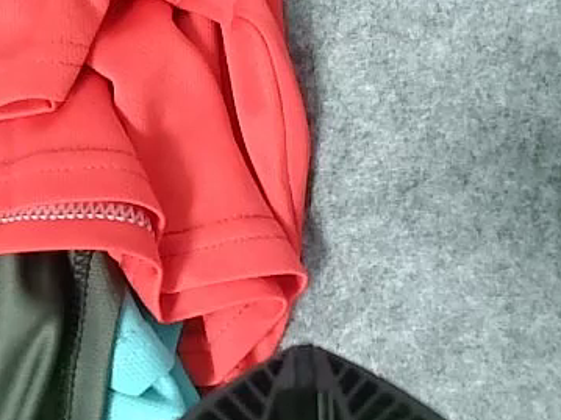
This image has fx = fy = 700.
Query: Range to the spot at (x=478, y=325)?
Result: The distance between the camera and the spot at (x=478, y=325) comes out to 8.0 in.
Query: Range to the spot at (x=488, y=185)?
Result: The distance between the camera and the spot at (x=488, y=185) comes out to 8.1 in.
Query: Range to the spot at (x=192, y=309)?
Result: The distance between the camera and the spot at (x=192, y=309) comes out to 8.3 in.
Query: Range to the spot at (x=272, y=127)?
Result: The distance between the camera and the spot at (x=272, y=127) comes out to 8.3 in.
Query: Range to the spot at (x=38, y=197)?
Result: The distance between the camera and the spot at (x=38, y=197) comes out to 7.8 in.
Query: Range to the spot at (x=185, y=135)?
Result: The distance between the camera and the spot at (x=185, y=135) comes out to 8.4 in.
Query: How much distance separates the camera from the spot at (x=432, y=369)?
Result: From where the picture was taken, the spot at (x=432, y=369) is about 8.2 in away.
